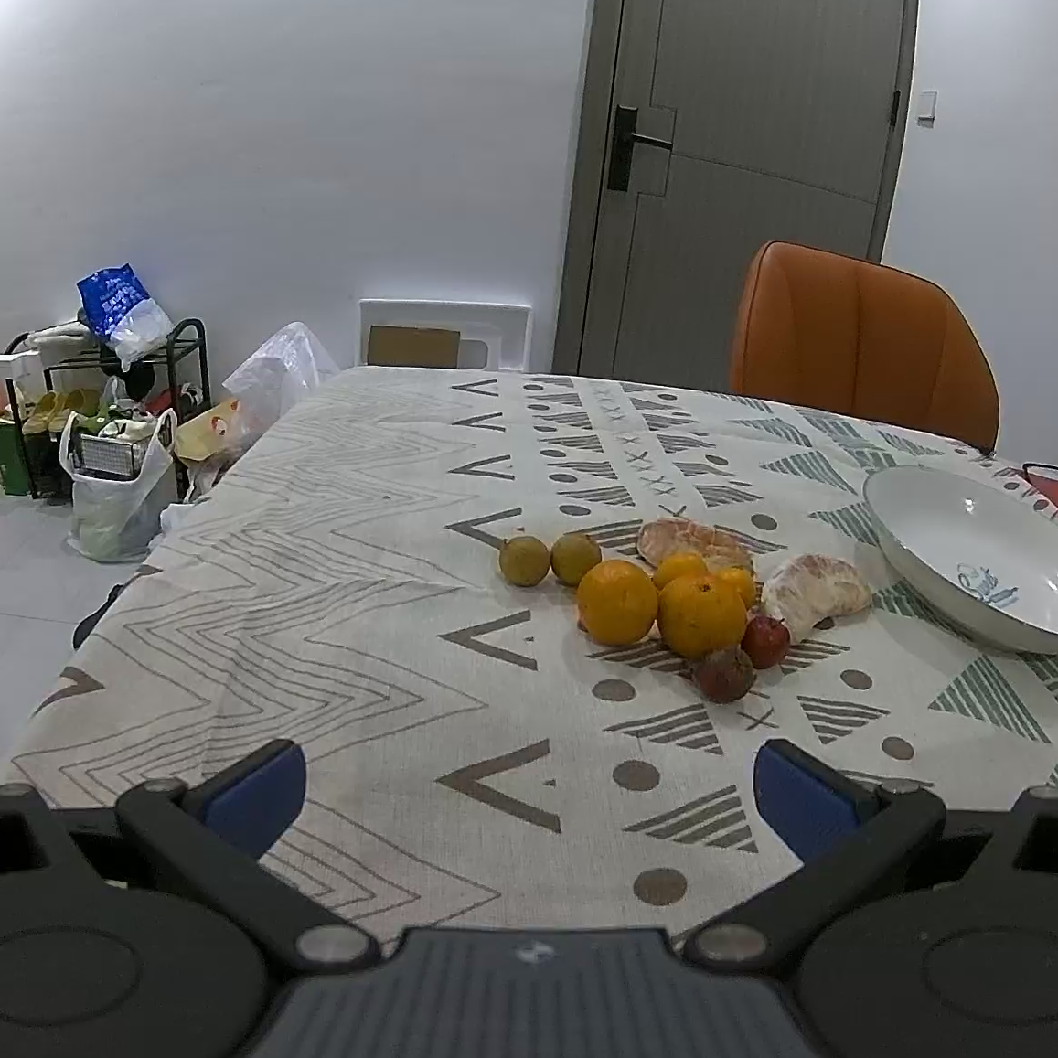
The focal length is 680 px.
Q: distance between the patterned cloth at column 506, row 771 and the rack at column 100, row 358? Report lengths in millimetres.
1914 mm

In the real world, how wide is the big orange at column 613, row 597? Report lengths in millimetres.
36 mm

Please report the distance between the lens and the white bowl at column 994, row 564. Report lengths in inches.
16.3 in

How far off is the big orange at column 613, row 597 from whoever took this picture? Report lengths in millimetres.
301 mm

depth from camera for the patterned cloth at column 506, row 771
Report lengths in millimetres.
246 mm

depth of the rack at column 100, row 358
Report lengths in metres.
1.553 m

